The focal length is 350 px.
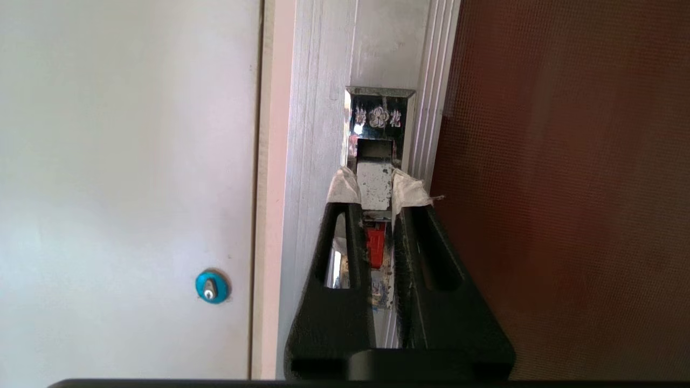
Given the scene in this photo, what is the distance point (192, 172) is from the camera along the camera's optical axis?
1.400 ft

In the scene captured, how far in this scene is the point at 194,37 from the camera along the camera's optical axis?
38.0 cm

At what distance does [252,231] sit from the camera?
43.9 cm

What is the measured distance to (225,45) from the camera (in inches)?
14.78

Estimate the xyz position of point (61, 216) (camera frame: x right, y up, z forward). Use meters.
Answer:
(-0.385, -0.030, 0.473)

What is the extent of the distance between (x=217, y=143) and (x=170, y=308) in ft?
0.833

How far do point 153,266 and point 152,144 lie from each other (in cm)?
17.0

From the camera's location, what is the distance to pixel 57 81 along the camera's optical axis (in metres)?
0.419

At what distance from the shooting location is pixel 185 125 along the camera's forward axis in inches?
16.21

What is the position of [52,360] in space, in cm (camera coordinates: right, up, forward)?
(-45.9, -26.3, 54.8)

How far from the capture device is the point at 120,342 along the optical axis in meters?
0.518

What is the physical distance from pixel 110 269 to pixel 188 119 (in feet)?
0.836

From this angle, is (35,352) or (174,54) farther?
(35,352)

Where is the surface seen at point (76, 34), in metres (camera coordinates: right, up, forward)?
(-0.308, 0.185, 0.400)

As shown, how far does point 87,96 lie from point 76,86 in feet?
0.054

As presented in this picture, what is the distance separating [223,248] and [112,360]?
28.4cm

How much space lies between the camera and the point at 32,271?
506mm

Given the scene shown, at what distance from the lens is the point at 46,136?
1.454 feet

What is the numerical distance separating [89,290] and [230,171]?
0.978 feet
